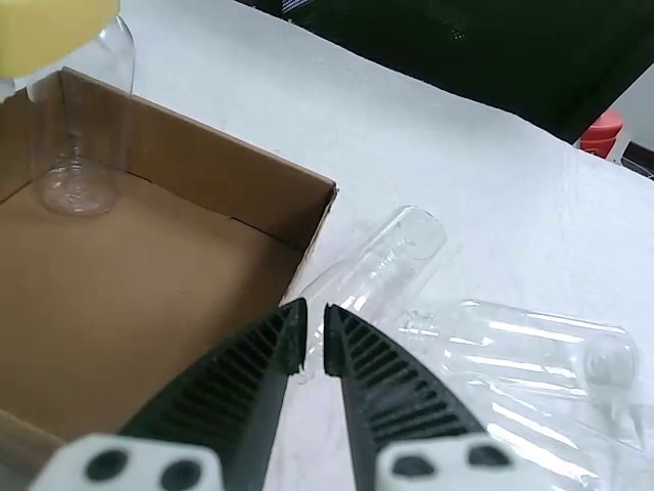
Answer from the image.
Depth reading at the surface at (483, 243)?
approximately 30 cm
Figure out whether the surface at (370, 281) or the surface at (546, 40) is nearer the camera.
the surface at (370, 281)
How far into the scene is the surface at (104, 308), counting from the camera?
approximately 20 cm
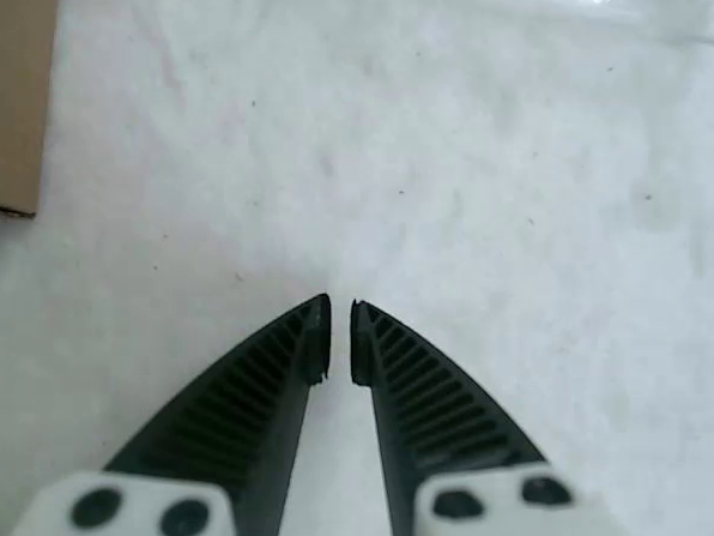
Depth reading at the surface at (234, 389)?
approximately 11 cm
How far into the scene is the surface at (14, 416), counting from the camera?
approximately 17 cm
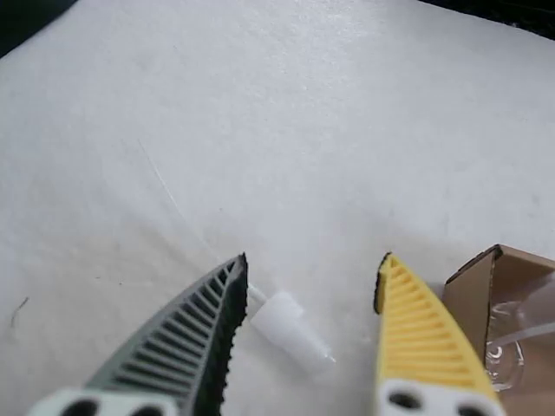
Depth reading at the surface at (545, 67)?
approximately 35 cm
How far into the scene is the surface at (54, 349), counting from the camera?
approximately 19 cm
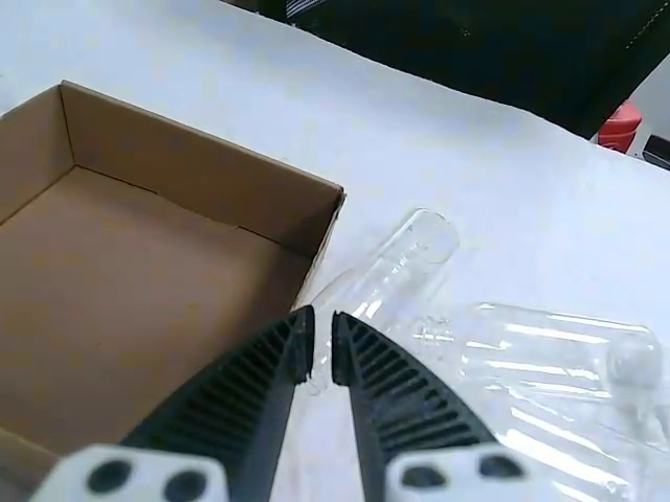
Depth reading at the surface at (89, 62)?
approximately 33 cm
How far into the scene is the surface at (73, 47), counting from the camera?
approximately 34 cm
